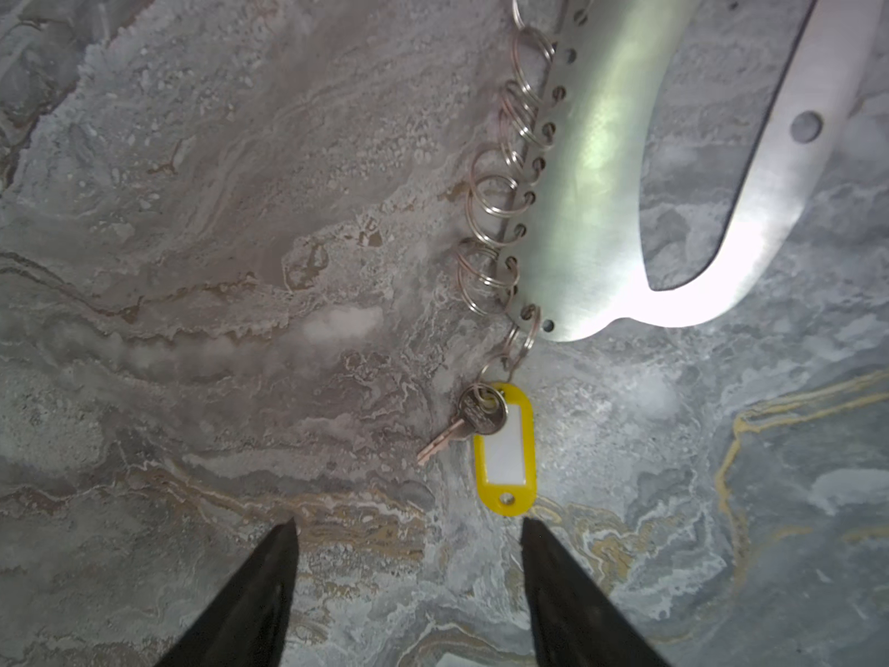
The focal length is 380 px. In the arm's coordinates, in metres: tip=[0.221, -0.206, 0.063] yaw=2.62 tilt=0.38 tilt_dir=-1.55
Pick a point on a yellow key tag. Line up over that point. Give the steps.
Yellow key tag: pixel (504, 452)
Going straight down, the gripper lands at: (433, 445)
Gap right in the image ≈ 0.027 m
Gap up in the image ≈ 0.002 m
Image right, in the arm's axes = (cos(yaw), sin(yaw)) = (cos(2.62), sin(2.62)) = (-0.867, 0.498)
Image up, in the arm's axes = (-sin(yaw), cos(yaw)) = (-0.498, -0.867)
Move = gap right * image right + gap up * image up = 0.027 * (-0.867, 0.498) + 0.002 * (-0.498, -0.867) = (-0.024, 0.012) m
Goal = tip + move = (0.221, -0.206) + (-0.024, 0.012) = (0.197, -0.194) m
Length of the move = sqrt((-0.024)^2 + 0.012^2) = 0.027 m
Lined up before moving (within 0.02 m)? 0.027 >= 0.02, so no
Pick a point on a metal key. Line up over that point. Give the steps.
Metal key: pixel (482, 420)
Going straight down, the gripper lands at: (433, 445)
Gap right in the image ≈ 0.018 m
Gap up in the image ≈ 0.013 m
Image right, in the arm's axes = (cos(yaw), sin(yaw)) = (cos(2.62), sin(2.62)) = (-0.867, 0.498)
Image up, in the arm's axes = (-sin(yaw), cos(yaw)) = (-0.498, -0.867)
Move = gap right * image right + gap up * image up = 0.018 * (-0.867, 0.498) + 0.013 * (-0.498, -0.867) = (-0.022, -0.002) m
Goal = tip + move = (0.221, -0.206) + (-0.022, -0.002) = (0.199, -0.208) m
Length of the move = sqrt((-0.022)^2 + (-0.002)^2) = 0.022 m
Lined up before moving (within 0.02 m)? 0.022 >= 0.02, so no
